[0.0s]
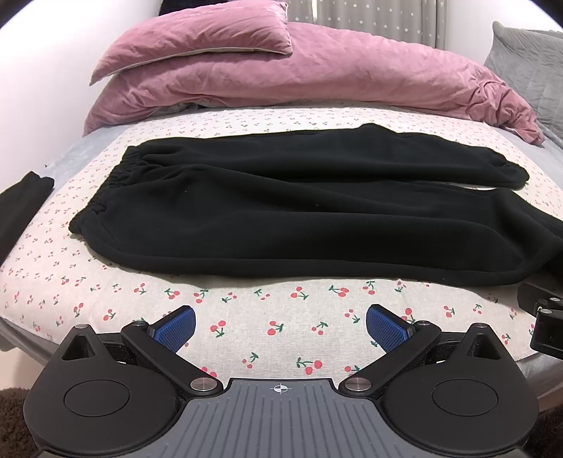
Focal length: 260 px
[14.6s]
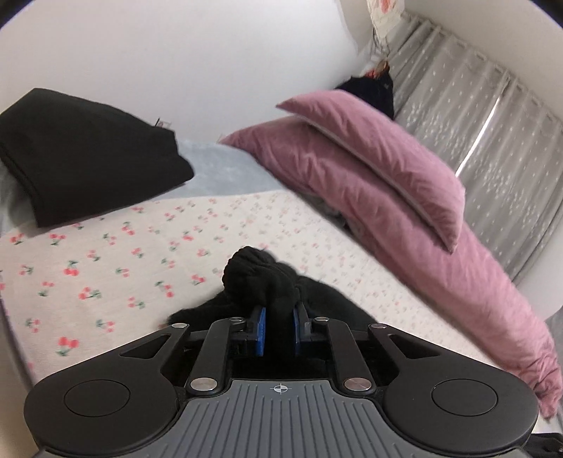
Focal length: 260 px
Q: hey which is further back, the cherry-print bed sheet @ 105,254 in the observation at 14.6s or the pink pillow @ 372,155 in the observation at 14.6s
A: the pink pillow
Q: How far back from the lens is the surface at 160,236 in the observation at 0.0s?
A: 26.4 cm
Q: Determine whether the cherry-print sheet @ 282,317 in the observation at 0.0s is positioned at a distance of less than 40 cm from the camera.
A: yes
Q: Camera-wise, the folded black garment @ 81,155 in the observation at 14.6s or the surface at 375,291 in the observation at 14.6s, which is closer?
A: the folded black garment @ 81,155 in the observation at 14.6s
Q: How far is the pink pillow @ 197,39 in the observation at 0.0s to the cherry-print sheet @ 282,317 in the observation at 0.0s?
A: 74.8 cm
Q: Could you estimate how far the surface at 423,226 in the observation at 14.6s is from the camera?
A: 64.8 cm
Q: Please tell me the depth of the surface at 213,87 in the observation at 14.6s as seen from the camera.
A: 117.4 cm
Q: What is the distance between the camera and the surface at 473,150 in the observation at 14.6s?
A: 187.6 cm
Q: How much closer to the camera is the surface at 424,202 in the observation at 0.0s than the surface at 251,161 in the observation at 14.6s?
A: 40.0 cm
